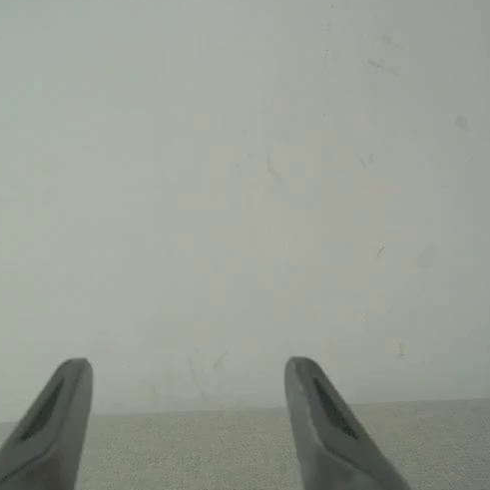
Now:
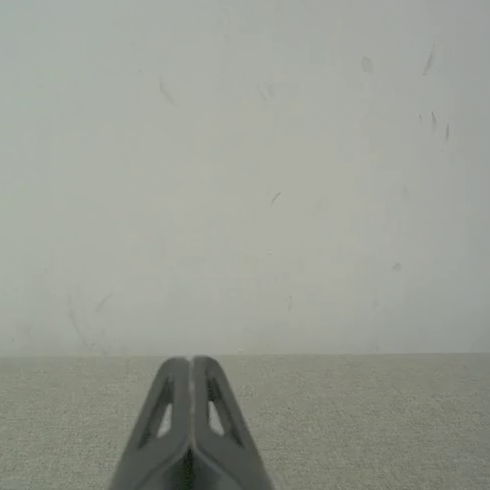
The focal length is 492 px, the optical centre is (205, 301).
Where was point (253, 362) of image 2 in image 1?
[375, 410]
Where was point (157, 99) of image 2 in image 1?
[265, 175]
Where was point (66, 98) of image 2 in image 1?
[186, 183]
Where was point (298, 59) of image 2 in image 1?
[393, 126]
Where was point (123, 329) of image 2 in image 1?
[241, 383]
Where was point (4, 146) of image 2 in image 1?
[135, 228]
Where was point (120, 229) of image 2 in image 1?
[235, 291]
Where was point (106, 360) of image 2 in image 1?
[235, 413]
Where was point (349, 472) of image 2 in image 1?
out of view
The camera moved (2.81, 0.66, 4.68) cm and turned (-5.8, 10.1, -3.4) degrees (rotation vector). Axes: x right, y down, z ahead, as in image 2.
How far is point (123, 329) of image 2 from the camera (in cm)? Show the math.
In image 1: (241, 383)
Lens distortion: small
Corrected for the turn = (241, 383) rotated by (5.8, -10.1, 3.4) degrees = (151, 332)
Disparity in x = 151 − 123 = 28 px
Pixels from centre = 151 − 205 = -54 px
Depth = (focal length × move right − pixels from centre × move ahead) ÷ disparity = (492 × 2.81 − (-54) × 4.68) ÷ 28 = (1382.52 − (-252.72)) ÷ 28 = 1635.24 ÷ 28 = 58.4 cm
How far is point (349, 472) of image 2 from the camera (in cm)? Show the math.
In image 1: out of view, so can't triangulate
Estimated depth ≈ 29.6 cm
